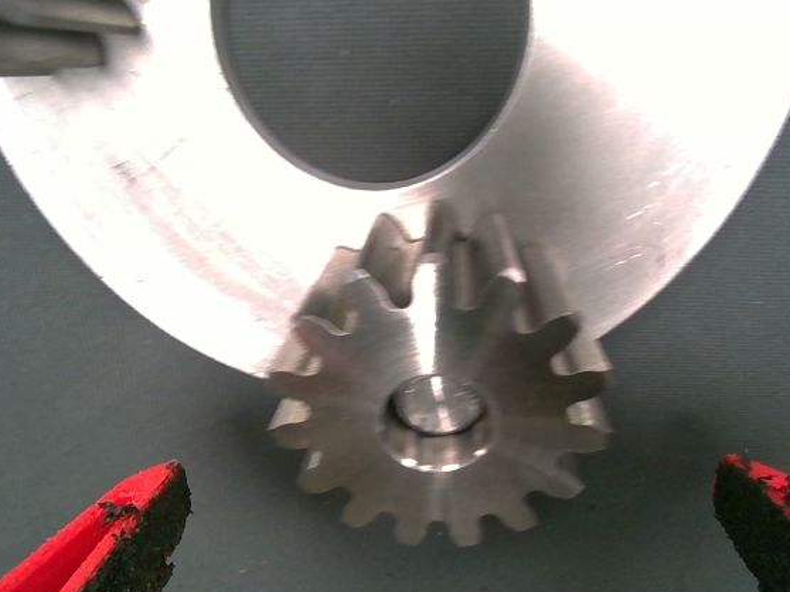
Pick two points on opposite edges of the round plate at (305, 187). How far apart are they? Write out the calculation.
Actual size ~ 12.5 cm
Edge pixels: (26, 187), (745, 187)
Apparent size = 745 - 26 = 719 px
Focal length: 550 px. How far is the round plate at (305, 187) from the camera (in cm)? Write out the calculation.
Depth = focal length * actual size / apparent size = 550 * 12.5 / 719 = 9.6 cm
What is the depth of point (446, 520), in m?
0.090
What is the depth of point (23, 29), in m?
0.067
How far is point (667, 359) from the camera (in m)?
0.114
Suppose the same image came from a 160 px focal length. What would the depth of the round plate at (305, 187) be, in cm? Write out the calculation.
Depth = focal length * actual size / apparent size = 160 * 12.5 / 719 = 2.8 cm
